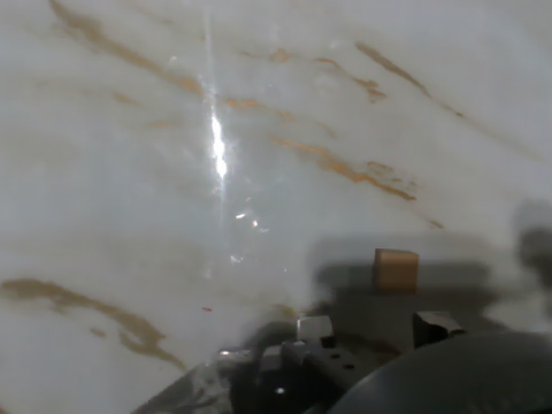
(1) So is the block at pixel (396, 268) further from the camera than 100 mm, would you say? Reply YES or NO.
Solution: YES
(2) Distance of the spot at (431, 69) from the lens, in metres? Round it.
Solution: 0.29
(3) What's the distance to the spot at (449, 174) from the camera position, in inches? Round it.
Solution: 11
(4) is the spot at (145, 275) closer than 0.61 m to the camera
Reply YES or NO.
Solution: YES
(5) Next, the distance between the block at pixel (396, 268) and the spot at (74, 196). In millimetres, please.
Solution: 179
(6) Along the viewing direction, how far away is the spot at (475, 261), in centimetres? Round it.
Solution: 29
